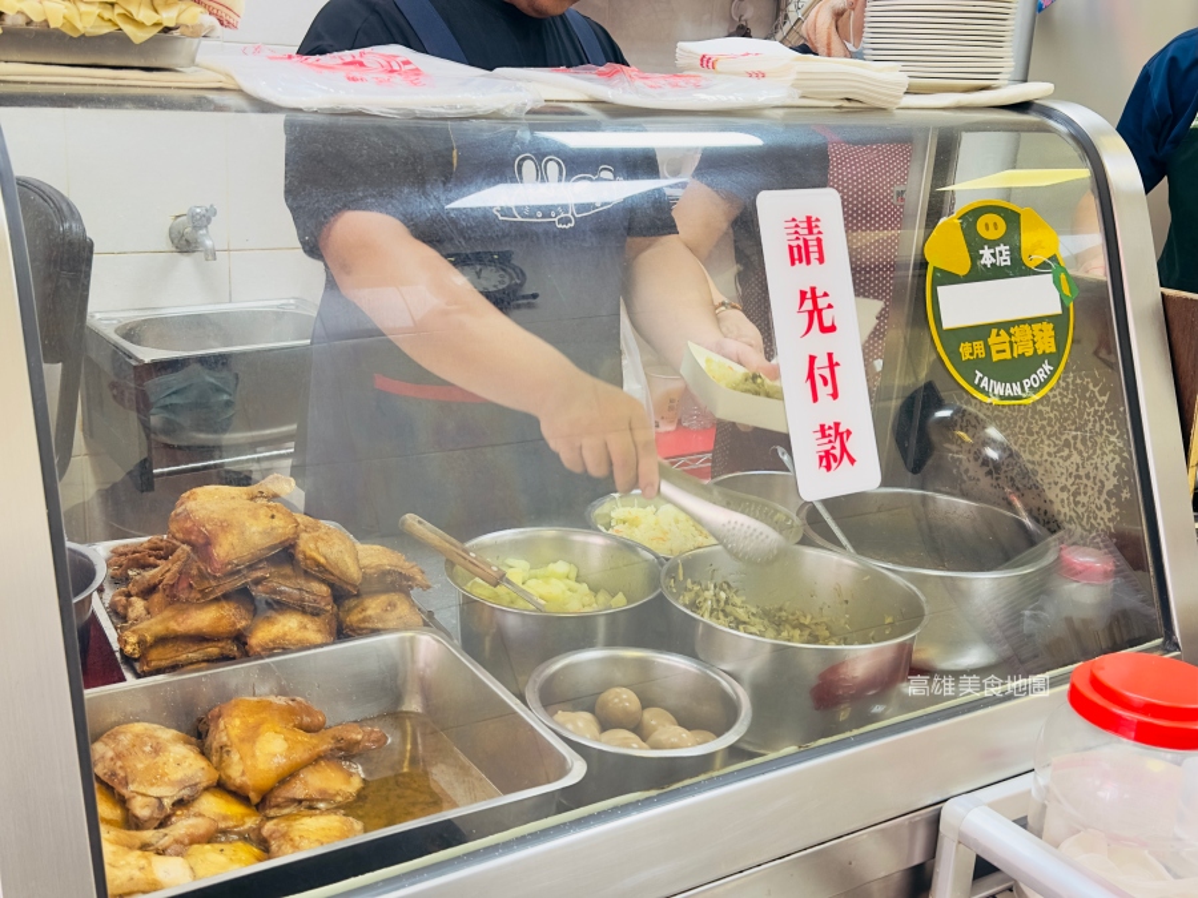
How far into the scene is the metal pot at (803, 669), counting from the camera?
roughly 1.38 m
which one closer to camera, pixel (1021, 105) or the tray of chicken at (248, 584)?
the tray of chicken at (248, 584)
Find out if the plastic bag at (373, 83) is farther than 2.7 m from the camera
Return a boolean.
false
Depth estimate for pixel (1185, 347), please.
roughly 1.61 m
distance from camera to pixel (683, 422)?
roughly 1.45 m
